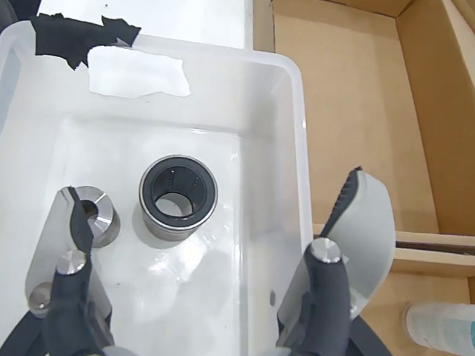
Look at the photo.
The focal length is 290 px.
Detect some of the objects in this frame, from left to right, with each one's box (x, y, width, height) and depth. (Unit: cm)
small silver metal part: [75, 186, 45, 62]; 19.6 cm
silver metal cylinder: [138, 156, 79, 85]; 25.7 cm

